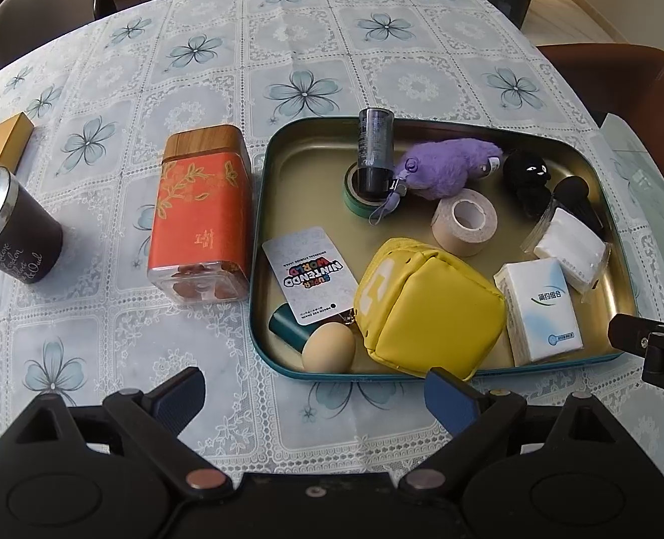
The range from the camera to the yellow cube pouch at [429, 308] is 0.187 metres.
Relative to the camera, the beige sponge egg at [329, 348] sits at a depth of 0.229 metres.
A string stretched from the yellow cube pouch at [429, 308] to the beige sponge egg at [329, 348] would measure 0.072 metres.
As for the tissue pack at [542, 310] and the black plush at [527, 177], the farther away is the black plush.
distance from the dark candle cup at [8, 227] to the tissue pack at [542, 310] is roughly 0.422 metres
The camera sees the wrapped white pack at [570, 247] at a depth of 0.267 metres.
In this image, the depth of the purple plush at [449, 167] is roughly 0.268 metres.
The wooden lid at [203, 142] lies at a distance from the purple plush at [449, 167] of about 0.186 metres.
